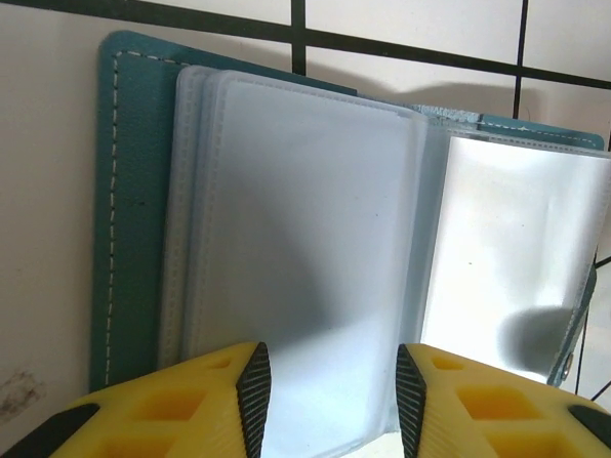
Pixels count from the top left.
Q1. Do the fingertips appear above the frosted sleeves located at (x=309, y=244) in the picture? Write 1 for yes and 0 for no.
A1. 0

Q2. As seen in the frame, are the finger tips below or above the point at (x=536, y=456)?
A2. above

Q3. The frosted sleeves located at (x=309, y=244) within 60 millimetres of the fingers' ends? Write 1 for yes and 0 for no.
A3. 1

